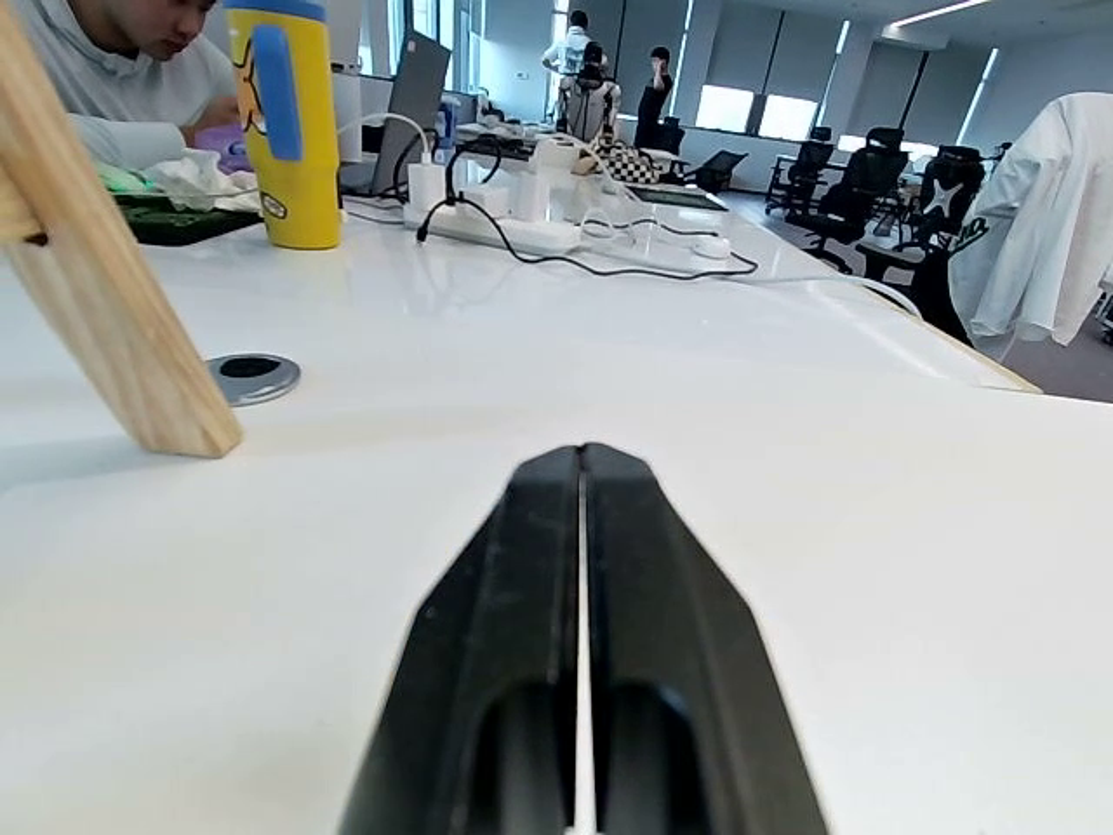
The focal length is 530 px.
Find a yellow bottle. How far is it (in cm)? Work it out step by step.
Pixel: (280, 35)
Edges: (243, 129), (333, 116)
Span in pixels = √((333 - 243)² + (129 - 116)²) = 91 px
Physical span ≈ 8.0 cm
Depth = focal length × physical span / span in pixels = 530 × 8.0 / 91 = 46.6 cm
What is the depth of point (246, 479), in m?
0.217
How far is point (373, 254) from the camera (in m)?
0.559
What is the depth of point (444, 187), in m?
0.687
